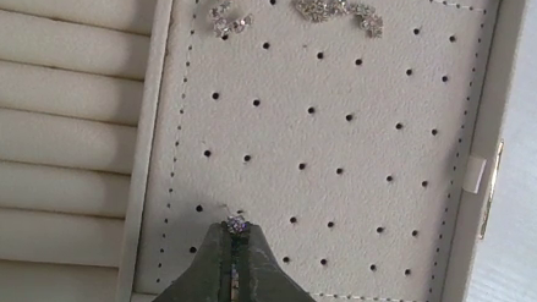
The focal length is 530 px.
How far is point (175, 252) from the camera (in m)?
0.150
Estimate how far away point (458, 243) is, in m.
0.164
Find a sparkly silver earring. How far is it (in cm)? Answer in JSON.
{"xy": [321, 10], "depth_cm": 14.7}
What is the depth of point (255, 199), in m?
0.154
